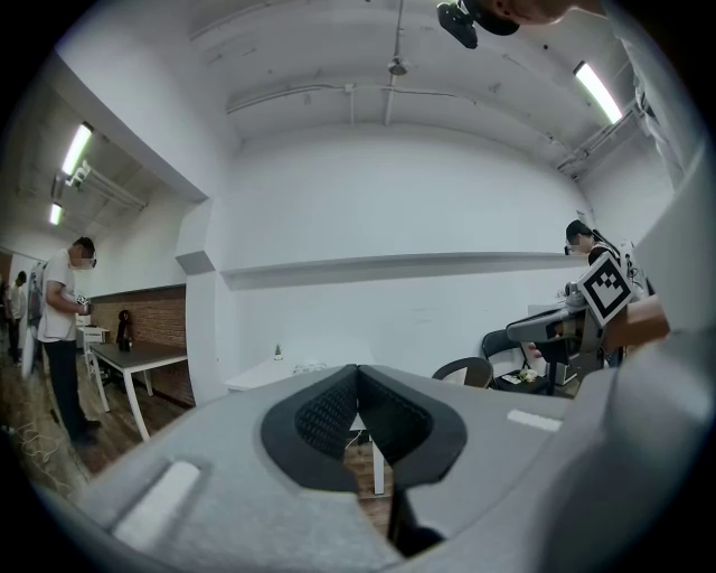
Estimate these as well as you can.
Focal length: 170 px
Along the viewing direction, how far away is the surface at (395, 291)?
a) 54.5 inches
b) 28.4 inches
a
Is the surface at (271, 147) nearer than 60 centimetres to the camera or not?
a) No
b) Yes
a
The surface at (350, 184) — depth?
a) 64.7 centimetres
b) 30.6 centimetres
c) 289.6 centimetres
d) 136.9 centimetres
d
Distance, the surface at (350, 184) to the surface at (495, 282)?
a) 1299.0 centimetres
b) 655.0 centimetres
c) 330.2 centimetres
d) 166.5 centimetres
d
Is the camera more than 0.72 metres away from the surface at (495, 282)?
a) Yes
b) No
a
